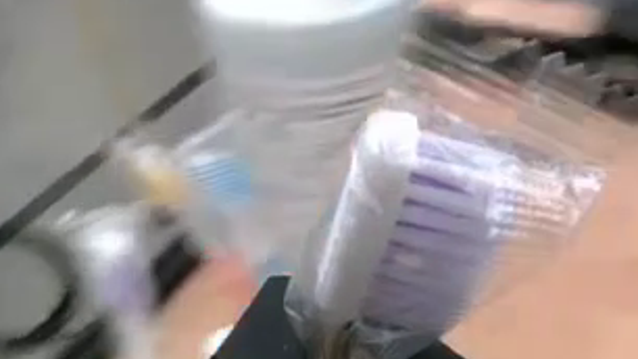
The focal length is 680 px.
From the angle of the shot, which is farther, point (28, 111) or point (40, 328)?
point (28, 111)

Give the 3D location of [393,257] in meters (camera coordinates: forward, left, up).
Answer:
(0.078, -0.008, -0.009)

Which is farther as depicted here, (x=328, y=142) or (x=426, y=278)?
(x=328, y=142)

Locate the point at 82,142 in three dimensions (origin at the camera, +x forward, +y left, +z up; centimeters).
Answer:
(213.8, 77.2, 11.9)

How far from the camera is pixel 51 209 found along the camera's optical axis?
1885 mm

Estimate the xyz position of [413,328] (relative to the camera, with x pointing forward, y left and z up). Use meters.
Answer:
(0.083, -0.011, -0.018)

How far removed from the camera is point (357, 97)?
32.1 cm

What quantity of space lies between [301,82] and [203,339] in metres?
0.20

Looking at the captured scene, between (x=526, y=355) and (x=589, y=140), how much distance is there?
0.23 meters

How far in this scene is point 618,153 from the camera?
1.808 ft

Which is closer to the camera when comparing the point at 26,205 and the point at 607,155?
the point at 607,155

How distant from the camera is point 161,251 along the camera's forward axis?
0.47 meters

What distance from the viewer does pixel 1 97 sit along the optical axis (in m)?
2.38

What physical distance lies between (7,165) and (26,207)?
0.802 feet

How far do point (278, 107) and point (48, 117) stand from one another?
2.16 metres

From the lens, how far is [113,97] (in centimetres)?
234.6

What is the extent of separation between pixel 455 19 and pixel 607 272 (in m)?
0.34

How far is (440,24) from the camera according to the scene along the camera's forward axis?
70.6 cm

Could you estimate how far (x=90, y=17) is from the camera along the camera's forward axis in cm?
286.1

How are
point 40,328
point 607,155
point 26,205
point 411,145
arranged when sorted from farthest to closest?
point 26,205 > point 40,328 > point 607,155 > point 411,145

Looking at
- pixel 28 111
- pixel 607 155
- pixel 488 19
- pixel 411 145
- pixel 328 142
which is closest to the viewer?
pixel 411 145

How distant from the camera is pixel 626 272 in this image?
0.46 m
